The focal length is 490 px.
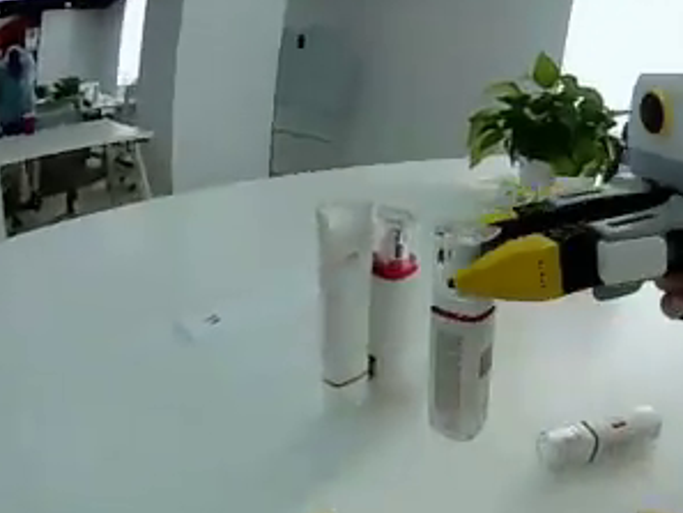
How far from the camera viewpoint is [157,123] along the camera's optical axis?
2.708m

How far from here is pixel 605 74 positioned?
6.982ft

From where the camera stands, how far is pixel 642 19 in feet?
6.289

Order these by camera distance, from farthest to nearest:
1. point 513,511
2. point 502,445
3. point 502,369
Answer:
point 502,369, point 502,445, point 513,511

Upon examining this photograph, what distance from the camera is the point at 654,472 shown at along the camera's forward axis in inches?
12.40

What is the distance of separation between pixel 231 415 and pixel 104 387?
0.464ft

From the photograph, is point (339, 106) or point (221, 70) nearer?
point (221, 70)

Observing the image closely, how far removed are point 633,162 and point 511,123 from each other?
88.0 cm

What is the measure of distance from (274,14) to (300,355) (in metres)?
2.746

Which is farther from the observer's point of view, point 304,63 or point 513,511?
point 304,63

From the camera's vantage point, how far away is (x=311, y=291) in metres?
0.635

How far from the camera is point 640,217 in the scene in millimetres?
196

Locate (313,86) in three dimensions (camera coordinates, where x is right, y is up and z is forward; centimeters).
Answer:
(-26.0, 127.1, 353.6)

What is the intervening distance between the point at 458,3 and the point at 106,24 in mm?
4706

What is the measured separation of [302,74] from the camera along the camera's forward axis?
11.800ft

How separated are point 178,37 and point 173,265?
219.9 cm

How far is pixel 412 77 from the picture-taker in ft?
9.649

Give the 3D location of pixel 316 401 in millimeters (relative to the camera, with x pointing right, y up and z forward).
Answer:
(-26, -128, 425)

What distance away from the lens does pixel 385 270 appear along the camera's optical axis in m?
0.396

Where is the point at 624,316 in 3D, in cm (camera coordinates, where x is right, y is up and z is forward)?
(38.9, -8.1, 58.9)

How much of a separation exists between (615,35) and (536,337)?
2267 millimetres

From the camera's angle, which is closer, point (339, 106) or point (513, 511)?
point (513, 511)

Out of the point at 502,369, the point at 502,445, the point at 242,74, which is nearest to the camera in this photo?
the point at 502,445
